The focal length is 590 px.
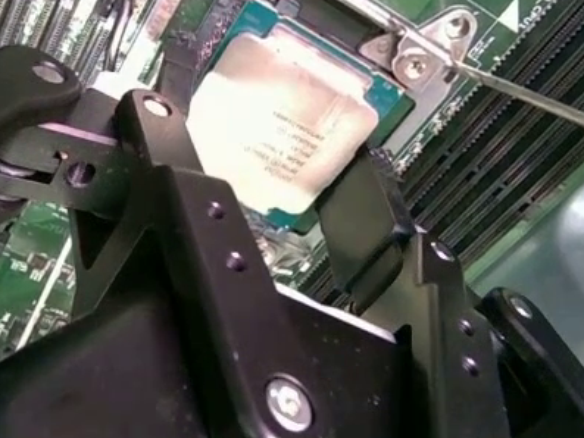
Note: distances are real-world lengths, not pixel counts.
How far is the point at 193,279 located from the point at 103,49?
0.287 feet

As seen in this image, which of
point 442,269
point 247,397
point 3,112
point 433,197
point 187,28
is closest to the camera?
point 247,397

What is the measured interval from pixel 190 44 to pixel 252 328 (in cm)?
8.9

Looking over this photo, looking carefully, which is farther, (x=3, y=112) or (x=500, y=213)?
(x=500, y=213)

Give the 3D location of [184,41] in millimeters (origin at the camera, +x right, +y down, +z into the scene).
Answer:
(-26, -43, 136)

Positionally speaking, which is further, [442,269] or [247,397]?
[442,269]

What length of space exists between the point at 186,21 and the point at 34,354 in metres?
0.10

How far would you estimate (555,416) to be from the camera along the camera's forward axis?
0.11 m

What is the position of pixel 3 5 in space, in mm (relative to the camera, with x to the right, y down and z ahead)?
(-68, -50, 127)

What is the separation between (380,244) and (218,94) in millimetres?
50

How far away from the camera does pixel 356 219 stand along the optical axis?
0.453ft

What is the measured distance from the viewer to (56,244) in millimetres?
177

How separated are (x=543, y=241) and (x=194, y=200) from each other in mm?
131

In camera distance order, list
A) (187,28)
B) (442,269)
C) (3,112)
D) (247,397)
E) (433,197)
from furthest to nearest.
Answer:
(433,197) > (187,28) > (442,269) > (3,112) > (247,397)

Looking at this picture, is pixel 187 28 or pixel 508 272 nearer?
pixel 187 28

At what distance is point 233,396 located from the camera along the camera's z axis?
0.205 feet

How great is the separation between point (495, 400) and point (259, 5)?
9.2 cm

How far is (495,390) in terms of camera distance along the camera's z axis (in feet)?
0.30

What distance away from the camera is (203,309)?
0.07 m

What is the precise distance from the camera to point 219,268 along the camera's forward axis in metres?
0.08

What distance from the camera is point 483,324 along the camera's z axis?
10.7 cm

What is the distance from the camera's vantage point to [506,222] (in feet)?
0.59

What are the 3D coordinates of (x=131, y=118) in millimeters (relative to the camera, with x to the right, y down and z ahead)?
(-29, -18, 102)
